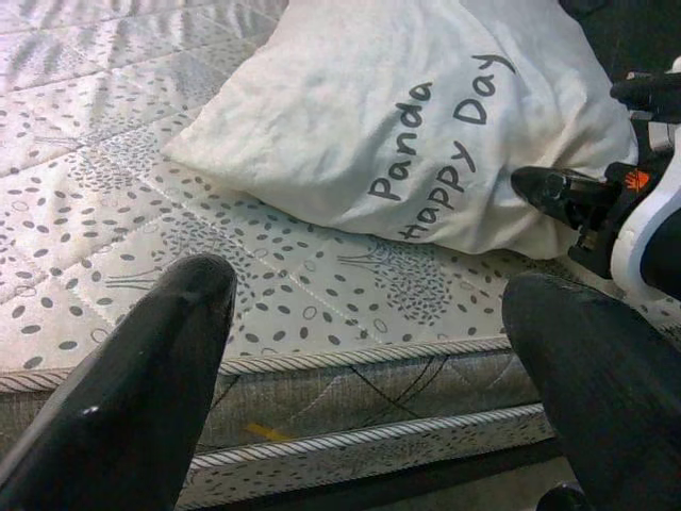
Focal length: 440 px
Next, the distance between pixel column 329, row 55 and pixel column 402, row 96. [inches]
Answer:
2.5 inches
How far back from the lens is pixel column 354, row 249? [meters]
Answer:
0.341 meters
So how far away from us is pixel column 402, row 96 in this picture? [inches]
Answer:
11.5 inches
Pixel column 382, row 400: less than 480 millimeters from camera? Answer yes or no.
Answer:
Yes
